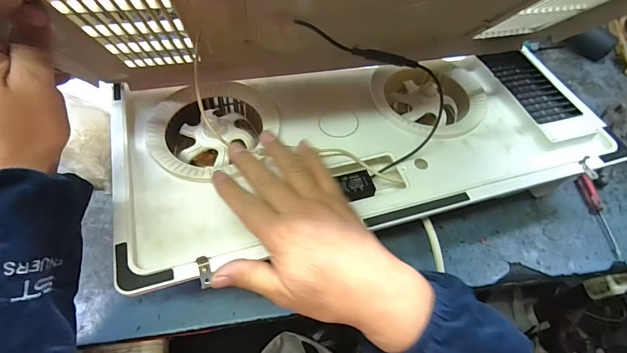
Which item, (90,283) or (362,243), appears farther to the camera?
(90,283)

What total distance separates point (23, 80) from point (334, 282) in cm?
26.3

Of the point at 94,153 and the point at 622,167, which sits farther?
the point at 622,167

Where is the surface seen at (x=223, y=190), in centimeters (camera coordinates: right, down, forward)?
(-7.9, 1.2, 31.6)

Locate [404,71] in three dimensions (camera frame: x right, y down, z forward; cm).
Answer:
(13.1, -15.3, 53.1)

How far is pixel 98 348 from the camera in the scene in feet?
1.351

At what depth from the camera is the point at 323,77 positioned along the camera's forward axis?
0.498 metres

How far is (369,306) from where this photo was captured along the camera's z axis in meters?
0.283

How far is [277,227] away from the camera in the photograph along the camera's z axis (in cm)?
29.1

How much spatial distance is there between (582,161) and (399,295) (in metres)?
0.315

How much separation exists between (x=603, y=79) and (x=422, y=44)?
17.48 inches

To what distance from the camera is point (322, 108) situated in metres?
0.467

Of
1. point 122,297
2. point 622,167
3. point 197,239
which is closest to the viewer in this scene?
point 197,239

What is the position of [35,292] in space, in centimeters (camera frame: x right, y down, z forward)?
(-20.0, 8.3, 25.9)

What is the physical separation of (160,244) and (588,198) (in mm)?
568

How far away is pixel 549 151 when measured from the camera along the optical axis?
0.449 metres

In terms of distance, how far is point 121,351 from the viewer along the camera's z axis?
1.351 ft

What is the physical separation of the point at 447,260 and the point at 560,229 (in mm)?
175

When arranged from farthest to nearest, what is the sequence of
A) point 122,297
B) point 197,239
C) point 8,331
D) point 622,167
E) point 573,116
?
1. point 622,167
2. point 573,116
3. point 122,297
4. point 197,239
5. point 8,331

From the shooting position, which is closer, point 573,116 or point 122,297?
point 122,297

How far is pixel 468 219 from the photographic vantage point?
50.0 cm

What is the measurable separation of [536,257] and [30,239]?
1.760 ft

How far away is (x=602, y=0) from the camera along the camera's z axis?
1.335 feet
